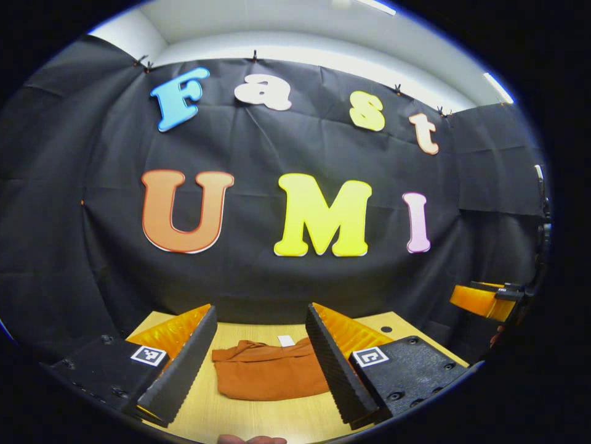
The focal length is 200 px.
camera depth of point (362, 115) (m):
0.702
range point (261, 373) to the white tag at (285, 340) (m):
0.215
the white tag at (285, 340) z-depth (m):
0.612
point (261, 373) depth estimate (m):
0.405
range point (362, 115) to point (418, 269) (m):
0.830
